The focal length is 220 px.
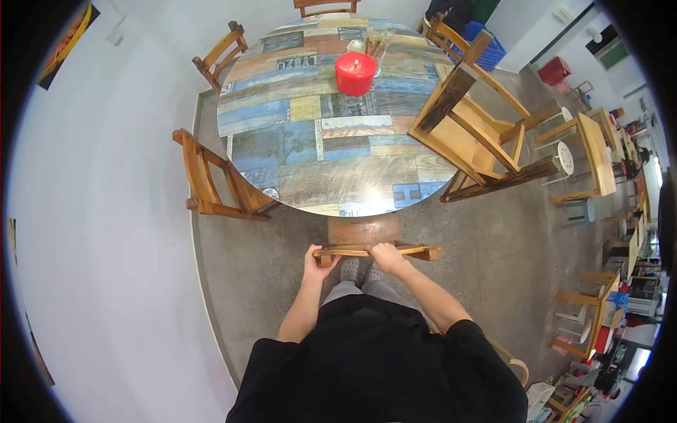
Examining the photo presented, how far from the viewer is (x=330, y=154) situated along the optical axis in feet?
2.501

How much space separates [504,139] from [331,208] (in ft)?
3.071

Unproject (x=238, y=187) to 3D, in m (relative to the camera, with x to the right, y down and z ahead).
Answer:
(-0.556, -0.182, 1.058)

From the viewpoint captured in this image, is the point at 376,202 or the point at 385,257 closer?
the point at 385,257

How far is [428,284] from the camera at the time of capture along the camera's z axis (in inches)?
18.79

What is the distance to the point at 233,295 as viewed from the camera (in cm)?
143.1

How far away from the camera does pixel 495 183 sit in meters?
0.708

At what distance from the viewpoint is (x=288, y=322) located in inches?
17.94

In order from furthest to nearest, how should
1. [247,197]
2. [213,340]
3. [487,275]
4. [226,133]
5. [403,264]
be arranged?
[487,275]
[213,340]
[247,197]
[226,133]
[403,264]

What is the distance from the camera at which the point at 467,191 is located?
3.097 ft

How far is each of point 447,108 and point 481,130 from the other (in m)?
0.144

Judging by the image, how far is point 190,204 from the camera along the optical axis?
0.613 metres

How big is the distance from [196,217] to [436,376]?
1.774m

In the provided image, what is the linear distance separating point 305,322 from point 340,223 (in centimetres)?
61.4

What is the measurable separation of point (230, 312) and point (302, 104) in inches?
61.24

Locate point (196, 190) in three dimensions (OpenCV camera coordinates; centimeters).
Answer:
(-53.4, -11.2, 66.0)

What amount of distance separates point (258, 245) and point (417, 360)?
1.312 meters

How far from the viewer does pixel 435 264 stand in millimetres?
1468

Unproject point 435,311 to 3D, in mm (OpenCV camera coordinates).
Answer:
(208, 202, 429)

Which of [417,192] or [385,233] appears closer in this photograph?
[417,192]

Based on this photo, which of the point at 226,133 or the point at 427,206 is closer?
the point at 226,133

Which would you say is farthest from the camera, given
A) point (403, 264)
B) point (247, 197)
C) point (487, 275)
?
point (487, 275)

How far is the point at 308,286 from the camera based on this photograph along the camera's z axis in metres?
0.573
